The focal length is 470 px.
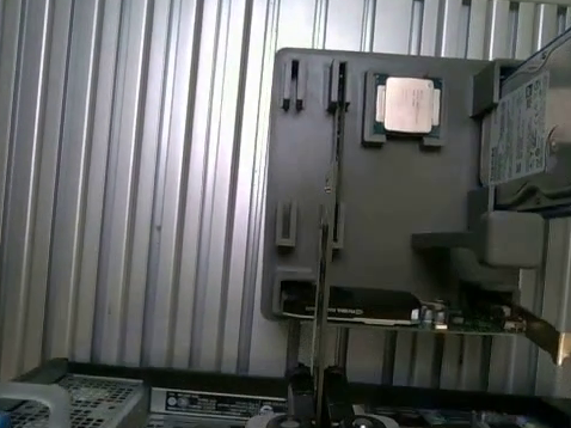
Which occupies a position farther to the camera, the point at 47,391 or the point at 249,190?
the point at 249,190

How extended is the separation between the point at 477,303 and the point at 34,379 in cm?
31.8

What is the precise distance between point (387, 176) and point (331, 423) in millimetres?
286

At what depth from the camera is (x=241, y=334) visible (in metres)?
0.374

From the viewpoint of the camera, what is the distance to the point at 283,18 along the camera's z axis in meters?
0.394

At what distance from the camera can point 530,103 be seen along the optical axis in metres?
0.306

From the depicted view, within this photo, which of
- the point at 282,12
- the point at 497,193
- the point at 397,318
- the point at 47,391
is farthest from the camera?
the point at 282,12

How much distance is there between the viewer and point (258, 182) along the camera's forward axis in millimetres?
383

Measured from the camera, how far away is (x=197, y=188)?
37.9cm

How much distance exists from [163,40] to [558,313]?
0.394 m

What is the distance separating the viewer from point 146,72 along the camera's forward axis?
0.388 m

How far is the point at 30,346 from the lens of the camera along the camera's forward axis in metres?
0.362

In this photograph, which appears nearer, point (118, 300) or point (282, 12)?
point (118, 300)

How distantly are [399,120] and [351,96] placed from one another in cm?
4.2

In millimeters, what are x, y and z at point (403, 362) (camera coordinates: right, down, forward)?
(96, 121, 376)

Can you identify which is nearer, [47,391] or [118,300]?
[47,391]

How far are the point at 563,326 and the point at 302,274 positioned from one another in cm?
22.3

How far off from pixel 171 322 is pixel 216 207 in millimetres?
99

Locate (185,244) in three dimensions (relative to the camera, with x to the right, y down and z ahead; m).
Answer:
(-0.080, 0.025, 0.375)

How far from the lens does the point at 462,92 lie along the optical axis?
386 millimetres

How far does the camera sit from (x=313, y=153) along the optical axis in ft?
1.240

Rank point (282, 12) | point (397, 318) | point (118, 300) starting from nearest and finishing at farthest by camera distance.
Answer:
point (397, 318) → point (118, 300) → point (282, 12)

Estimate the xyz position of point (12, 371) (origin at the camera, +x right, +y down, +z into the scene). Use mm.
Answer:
(-217, 125, 359)
